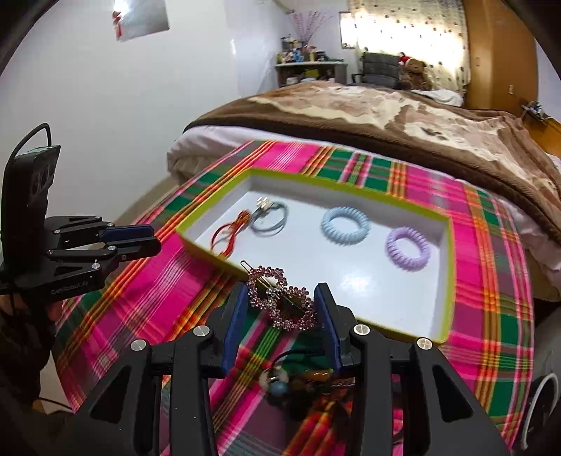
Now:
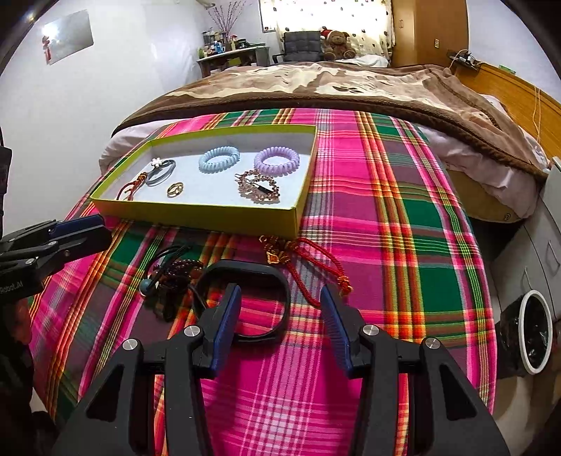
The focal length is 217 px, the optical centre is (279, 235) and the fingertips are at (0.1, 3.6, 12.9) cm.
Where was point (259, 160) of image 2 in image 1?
[391, 242]
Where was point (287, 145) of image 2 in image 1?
[418, 228]
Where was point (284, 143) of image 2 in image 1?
[414, 225]
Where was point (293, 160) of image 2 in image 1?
[424, 251]
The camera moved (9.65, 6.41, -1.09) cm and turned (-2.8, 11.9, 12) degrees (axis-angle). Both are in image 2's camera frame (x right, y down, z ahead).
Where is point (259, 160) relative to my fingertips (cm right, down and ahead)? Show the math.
Match in image 1: (391, 242)
Lens distortion: too large to triangulate
Depth by eye ≈ 23.4 cm
Right of the camera ≈ -2.2 cm
Down from the camera ≈ -8.4 cm
From the fingertips = (right, down, depth) − fingertips = (-2.2, -8.4, 23.4) − (0.1, 3.6, 12.9) = (-2.3, -12.0, 10.5) cm
Would the fingertips close on that exact spot? no
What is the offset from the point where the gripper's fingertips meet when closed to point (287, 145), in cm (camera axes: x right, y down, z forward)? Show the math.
Match in image 1: (418, 228)
Lens distortion: too large to triangulate
Depth by eye ≈ 25.4 cm
Right of the camera ≈ 1.1 cm
Down from the camera ≈ -11.3 cm
From the fingertips = (right, down, depth) − fingertips = (1.1, -11.3, 25.4) − (0.1, 3.6, 12.9) = (1.0, -14.9, 12.5) cm
Would the fingertips close on that exact spot? no
